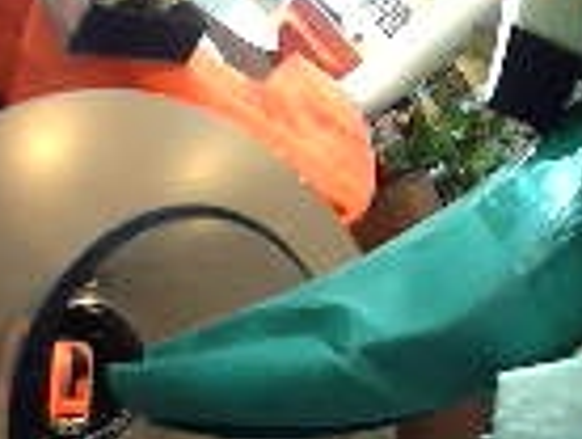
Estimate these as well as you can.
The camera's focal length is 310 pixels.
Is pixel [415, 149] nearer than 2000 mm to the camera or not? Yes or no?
No
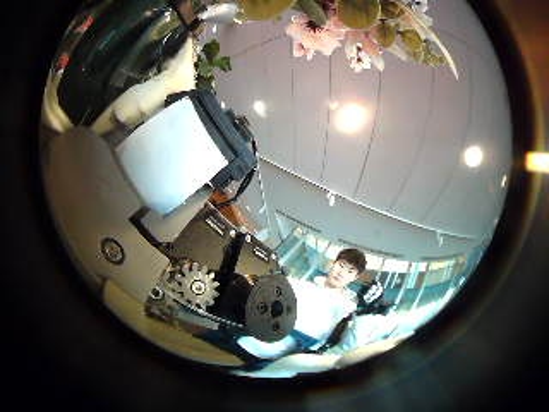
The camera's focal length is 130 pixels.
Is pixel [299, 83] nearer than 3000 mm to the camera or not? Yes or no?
Yes
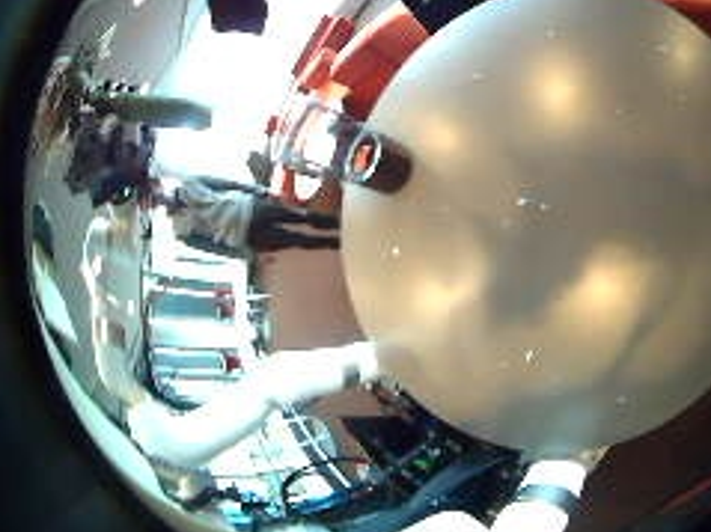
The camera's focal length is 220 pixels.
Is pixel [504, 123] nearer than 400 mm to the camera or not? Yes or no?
Yes
